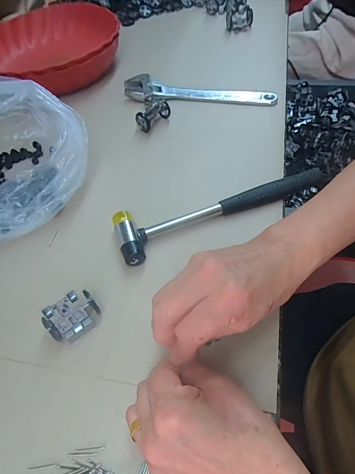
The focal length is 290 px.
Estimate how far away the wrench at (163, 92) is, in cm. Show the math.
Edge pixels: (123, 89), (276, 94)
True size parallel to the image plane ≈ 24.4 cm
Size in the image = √((276 − 123)² + (94 − 89)²) = 153 px
Distance from the camera = focal length × true size ÷ size in the image = 290 × 24.4 ÷ 153 = 46.2 cm
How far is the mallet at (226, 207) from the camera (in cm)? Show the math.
Edge pixels: (113, 226), (325, 178)
True size parallel to the image plane ≈ 25.3 cm
Size in the image = √((325 − 113)² + (226 − 178)²) = 217 px
Distance from the camera = focal length × true size ÷ size in the image = 290 × 25.3 ÷ 217 = 33.8 cm
